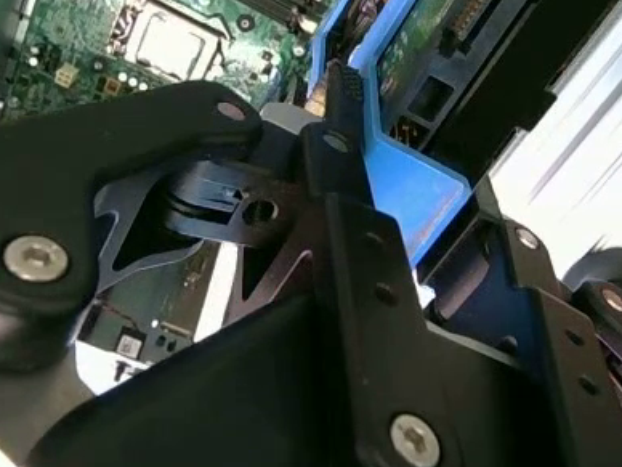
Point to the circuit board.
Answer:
(157, 4)

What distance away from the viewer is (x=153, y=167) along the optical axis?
0.308 ft

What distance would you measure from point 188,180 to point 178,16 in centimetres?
33.0

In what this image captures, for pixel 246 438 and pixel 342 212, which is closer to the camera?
pixel 246 438

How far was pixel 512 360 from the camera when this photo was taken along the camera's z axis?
97 millimetres

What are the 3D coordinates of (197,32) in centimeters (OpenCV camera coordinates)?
(-7.3, -13.0, 40.6)

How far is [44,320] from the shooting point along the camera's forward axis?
67mm

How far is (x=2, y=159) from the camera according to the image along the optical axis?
0.080m

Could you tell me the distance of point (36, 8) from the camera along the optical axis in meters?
0.411

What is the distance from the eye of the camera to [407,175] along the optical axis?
135mm

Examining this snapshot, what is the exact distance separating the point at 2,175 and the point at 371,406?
0.167ft

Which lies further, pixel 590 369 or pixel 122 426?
pixel 590 369

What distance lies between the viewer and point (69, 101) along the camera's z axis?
44.8cm

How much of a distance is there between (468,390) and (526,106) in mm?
72

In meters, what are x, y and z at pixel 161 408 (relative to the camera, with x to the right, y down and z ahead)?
(-0.015, 0.017, 0.066)

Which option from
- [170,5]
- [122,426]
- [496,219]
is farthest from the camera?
[170,5]

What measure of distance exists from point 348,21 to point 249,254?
0.131 meters

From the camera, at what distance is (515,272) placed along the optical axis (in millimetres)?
113
